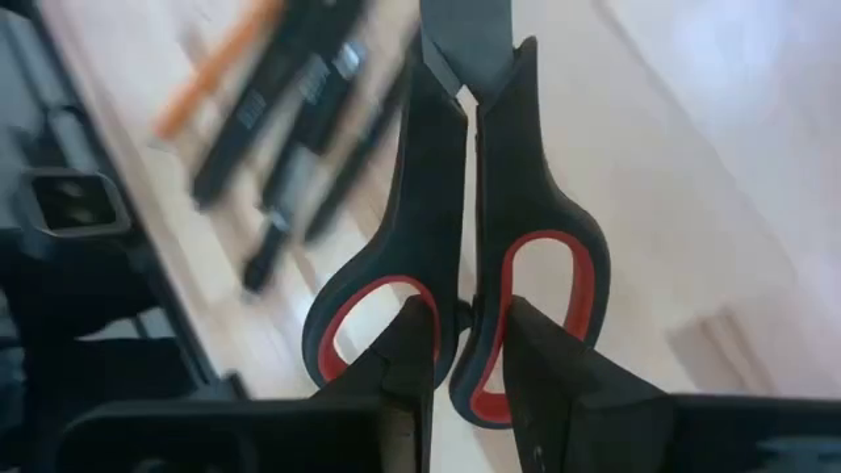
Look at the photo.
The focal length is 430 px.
<question>If this photo were flipped horizontally, would the orange pencil at x=188, y=103 appear on the left or right side of the gripper?</question>
<answer>Right</answer>
<question>If a radar at the camera scanned the scene, which of the scissors at x=465, y=54 or the orange pencil at x=188, y=103 would give the shorter echo delay?</question>
<answer>The scissors</answer>
<question>If a crop box centered on the orange pencil at x=188, y=103 were slid until it was centered on the scissors at x=465, y=54, would it slide right or left?</question>
<answer>Right</answer>
<question>If the scissors at x=465, y=54 gets picked up only if it is not closer to the camera than the orange pencil at x=188, y=103, does the scissors at x=465, y=54 get picked up?</question>
<answer>No</answer>
